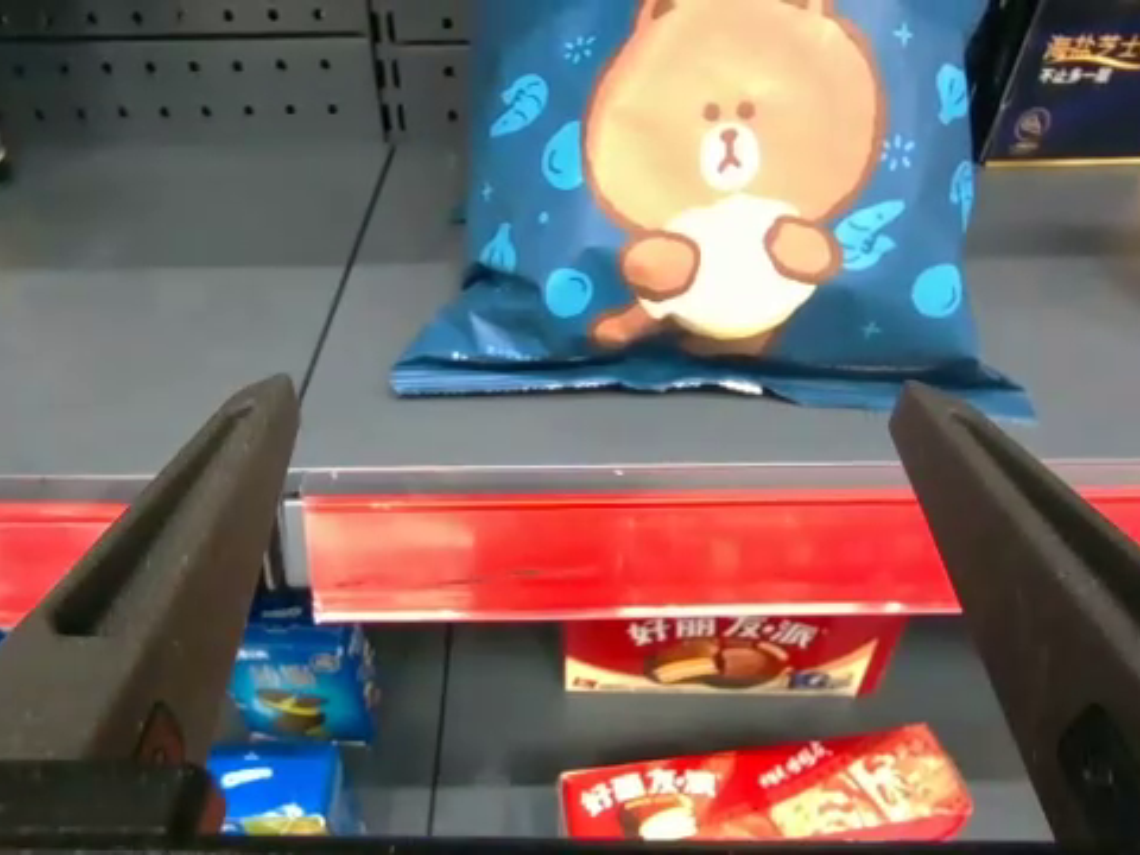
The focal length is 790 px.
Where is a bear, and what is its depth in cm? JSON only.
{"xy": [735, 115], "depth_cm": 21.3}
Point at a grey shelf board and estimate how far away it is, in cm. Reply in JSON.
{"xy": [530, 732], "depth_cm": 57.2}
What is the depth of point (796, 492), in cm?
22.6
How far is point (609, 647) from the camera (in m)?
0.572
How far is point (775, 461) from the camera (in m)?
0.228
